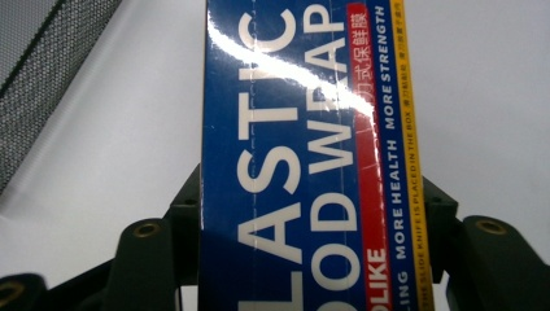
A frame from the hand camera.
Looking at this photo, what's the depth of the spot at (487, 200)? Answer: 23.6 cm.
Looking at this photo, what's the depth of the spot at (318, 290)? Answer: 6.6 cm.
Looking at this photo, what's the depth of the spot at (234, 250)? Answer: 7.0 cm.
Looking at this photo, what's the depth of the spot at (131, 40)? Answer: 27.3 cm.
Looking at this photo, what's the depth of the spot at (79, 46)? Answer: 25.7 cm.
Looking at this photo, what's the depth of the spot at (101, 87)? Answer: 26.8 cm.
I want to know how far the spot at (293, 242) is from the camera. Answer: 6.9 cm.
